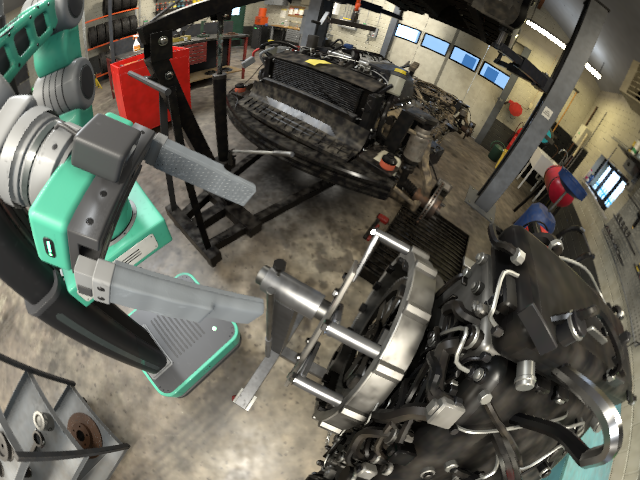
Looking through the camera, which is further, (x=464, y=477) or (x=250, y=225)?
(x=250, y=225)

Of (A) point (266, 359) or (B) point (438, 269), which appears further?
(B) point (438, 269)

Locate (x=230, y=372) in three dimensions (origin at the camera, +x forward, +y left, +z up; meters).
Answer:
(1.121, 0.476, -0.705)

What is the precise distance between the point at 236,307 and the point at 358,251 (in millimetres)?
1693

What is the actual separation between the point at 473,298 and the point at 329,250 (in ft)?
4.77

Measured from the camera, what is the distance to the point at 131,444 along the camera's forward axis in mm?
694

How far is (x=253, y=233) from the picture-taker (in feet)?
4.97

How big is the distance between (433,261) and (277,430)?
1.58m

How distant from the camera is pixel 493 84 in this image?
3492 millimetres

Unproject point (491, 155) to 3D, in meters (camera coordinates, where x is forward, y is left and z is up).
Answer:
(3.877, -3.418, 1.684)

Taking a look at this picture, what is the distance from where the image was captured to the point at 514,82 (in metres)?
3.02

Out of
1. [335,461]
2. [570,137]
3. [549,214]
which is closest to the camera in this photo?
[335,461]

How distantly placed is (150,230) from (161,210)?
1491mm

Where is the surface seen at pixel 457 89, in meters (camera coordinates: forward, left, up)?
(4.085, -3.001, 3.285)

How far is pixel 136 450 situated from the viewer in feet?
2.24

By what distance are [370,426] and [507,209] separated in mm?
3764

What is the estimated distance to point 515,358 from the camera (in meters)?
0.19

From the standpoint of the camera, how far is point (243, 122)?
135.3 cm

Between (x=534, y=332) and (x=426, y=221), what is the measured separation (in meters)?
2.05

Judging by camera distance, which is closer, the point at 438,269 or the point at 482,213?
the point at 438,269

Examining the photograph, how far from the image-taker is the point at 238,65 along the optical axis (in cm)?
435.9

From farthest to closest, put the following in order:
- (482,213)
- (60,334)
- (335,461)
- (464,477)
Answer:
(482,213) → (60,334) → (335,461) → (464,477)

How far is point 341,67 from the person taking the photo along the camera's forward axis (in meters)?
1.19
